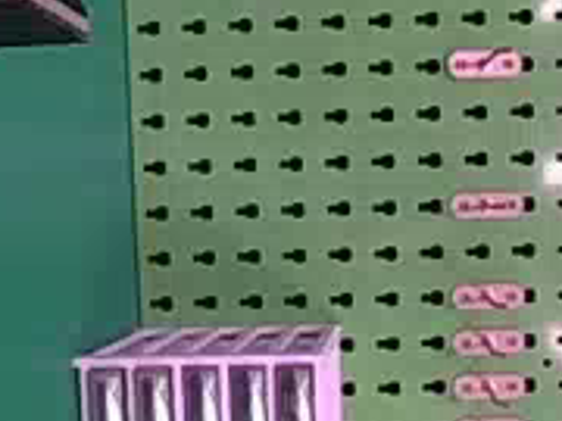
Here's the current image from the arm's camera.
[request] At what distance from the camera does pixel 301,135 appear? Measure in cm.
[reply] 73.6 centimeters
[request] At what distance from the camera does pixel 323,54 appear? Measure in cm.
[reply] 73.0 centimeters
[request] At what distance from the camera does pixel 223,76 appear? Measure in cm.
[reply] 75.0 centimeters
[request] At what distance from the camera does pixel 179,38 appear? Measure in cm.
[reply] 75.8 centimeters
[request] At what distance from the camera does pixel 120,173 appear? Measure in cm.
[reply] 73.9 centimeters
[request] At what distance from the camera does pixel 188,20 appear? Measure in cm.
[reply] 75.5 centimeters
